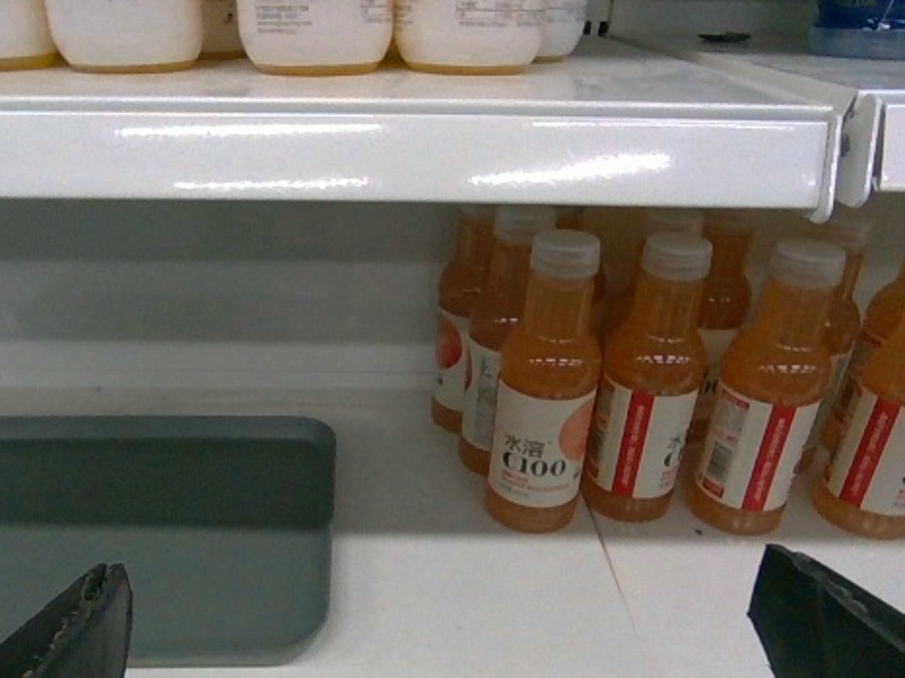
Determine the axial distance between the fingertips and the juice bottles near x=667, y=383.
0.354 meters
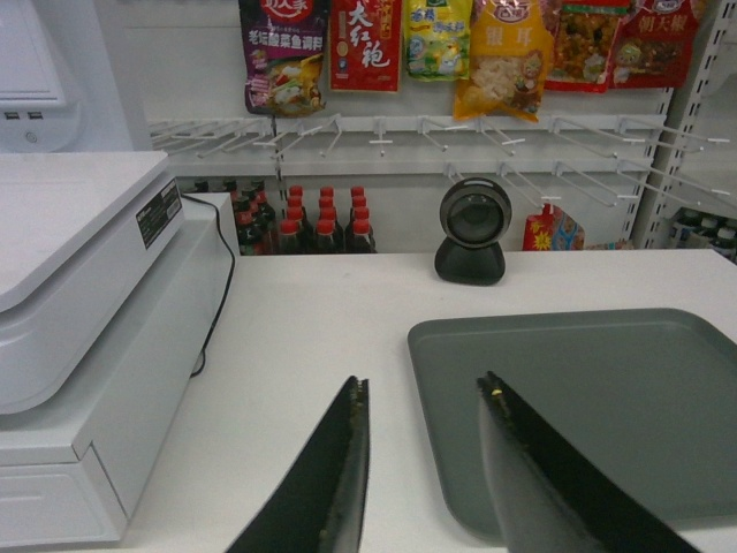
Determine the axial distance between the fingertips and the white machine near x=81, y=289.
0.175 meters
